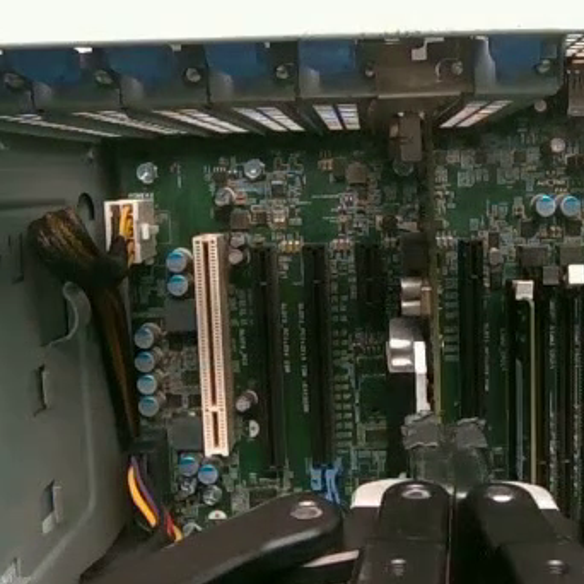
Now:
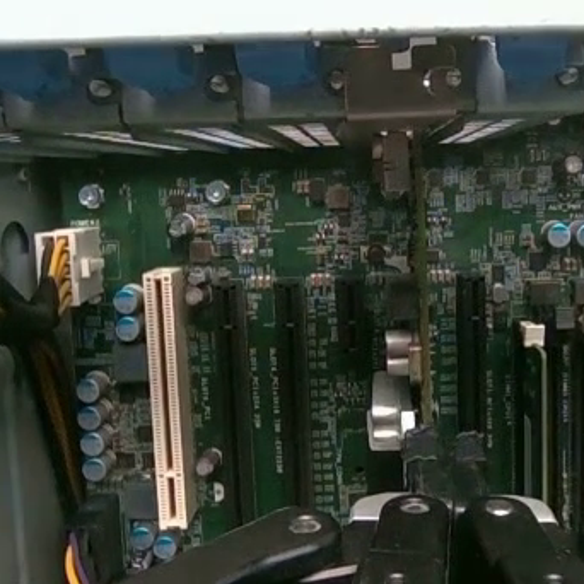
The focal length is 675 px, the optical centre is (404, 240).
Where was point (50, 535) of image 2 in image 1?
[112, 459]
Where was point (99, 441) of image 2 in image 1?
[153, 382]
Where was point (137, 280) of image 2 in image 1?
[186, 244]
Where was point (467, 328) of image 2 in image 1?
[467, 286]
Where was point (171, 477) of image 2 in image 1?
[215, 411]
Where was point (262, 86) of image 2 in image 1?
[314, 72]
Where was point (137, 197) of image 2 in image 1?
[186, 173]
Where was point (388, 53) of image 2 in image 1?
[408, 49]
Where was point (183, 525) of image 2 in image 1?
[225, 453]
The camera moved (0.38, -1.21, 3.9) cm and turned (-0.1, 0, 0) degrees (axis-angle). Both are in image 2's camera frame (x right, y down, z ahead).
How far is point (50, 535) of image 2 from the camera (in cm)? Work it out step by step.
In image 1: (112, 459)
Lens distortion: small
Without the rotation = (112, 459) rotated by (0.1, 0, 0) degrees = (112, 458)
Parallax in y = 458 - 535 = -77 px
Pixels from centre = 458 - 240 = 218 px
Depth = (focal length × move down - pixels from centre × move ahead) / parallax = (675 × (-1.21) - 218 × 3.9) / (-77) = (-816.75 - 850.2) / (-77) = -1666.95 / (-77) = 21.6 cm
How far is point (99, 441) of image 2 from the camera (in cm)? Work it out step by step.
In image 1: (153, 382)
Lens distortion: small
Without the rotation = (153, 382) rotated by (0.1, 0, 0) degrees = (153, 381)
Parallax in y = 381 - 441 = -60 px
Pixels from centre = 381 - 240 = 141 px
Depth = (focal length × move down - pixels from centre × move ahead) / parallax = (675 × (-1.21) - 141 × 3.9) / (-60) = (-816.75 - 549.9) / (-60) = -1366.65 / (-60) = 22.8 cm
